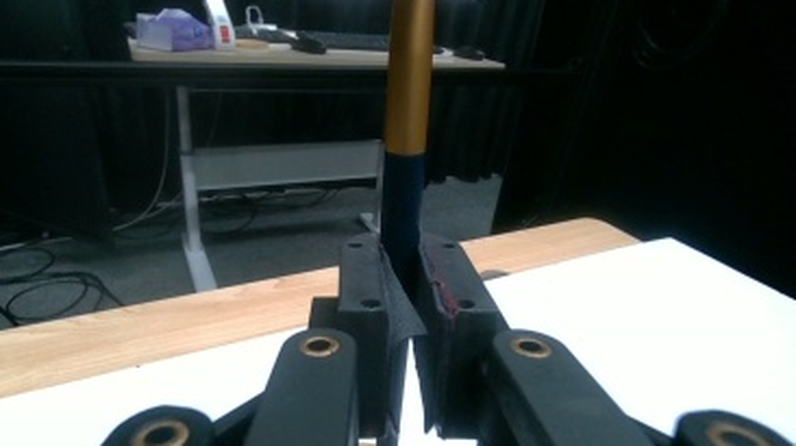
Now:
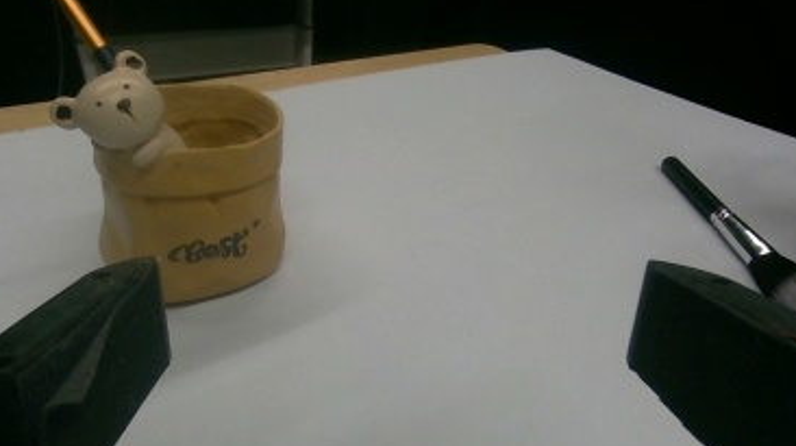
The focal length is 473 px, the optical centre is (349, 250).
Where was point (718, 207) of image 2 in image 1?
out of view
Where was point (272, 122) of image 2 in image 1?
out of view
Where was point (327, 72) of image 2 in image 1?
hidden
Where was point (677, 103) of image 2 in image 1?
out of view
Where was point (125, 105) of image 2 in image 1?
out of view
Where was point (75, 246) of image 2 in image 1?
out of view
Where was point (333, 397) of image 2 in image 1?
out of view
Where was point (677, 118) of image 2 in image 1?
out of view
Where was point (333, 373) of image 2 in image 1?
out of view
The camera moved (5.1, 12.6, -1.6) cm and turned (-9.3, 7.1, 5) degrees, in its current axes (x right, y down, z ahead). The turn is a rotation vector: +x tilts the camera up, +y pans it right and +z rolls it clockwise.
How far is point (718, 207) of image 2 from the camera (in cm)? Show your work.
Same point in image 1: out of view, so can't triangulate
Estimated depth ≈ 29.9 cm
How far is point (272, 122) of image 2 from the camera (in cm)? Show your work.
Same point in image 1: out of view, so can't triangulate
Estimated depth ≈ 20.7 cm
